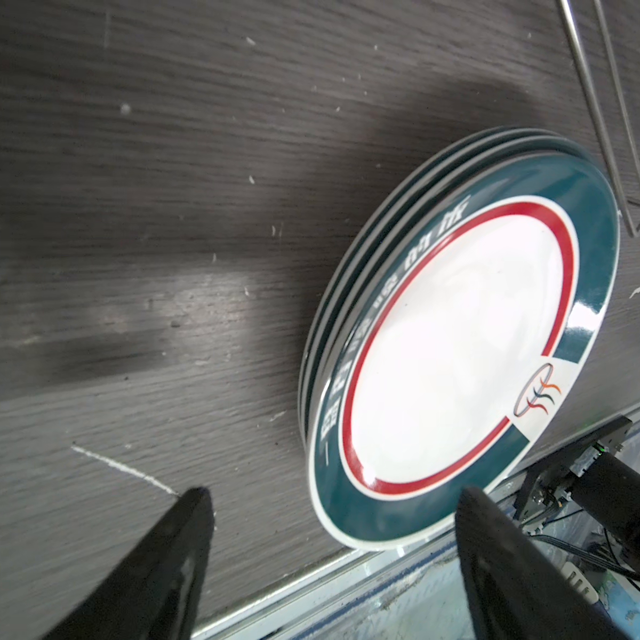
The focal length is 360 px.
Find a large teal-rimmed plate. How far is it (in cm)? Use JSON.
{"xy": [542, 196], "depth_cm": 14.0}
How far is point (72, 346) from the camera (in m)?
0.106
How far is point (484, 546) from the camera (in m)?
0.077
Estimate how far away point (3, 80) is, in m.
0.078
